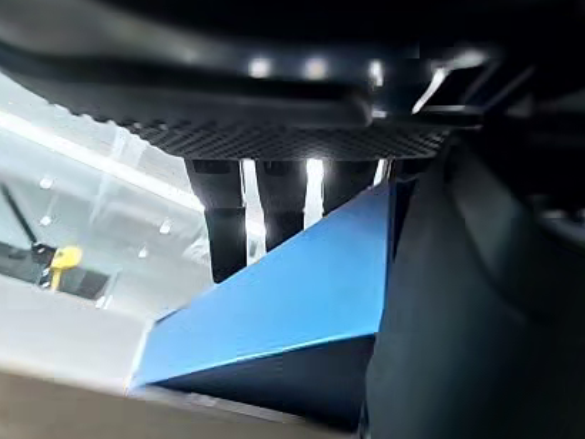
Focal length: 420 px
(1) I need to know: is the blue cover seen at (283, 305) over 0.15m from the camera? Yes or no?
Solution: No.
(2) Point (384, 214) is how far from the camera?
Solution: 0.080m.
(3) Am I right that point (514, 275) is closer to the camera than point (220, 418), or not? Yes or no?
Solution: Yes.
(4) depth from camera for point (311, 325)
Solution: 0.074m.
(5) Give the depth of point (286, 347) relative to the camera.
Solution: 0.076m.
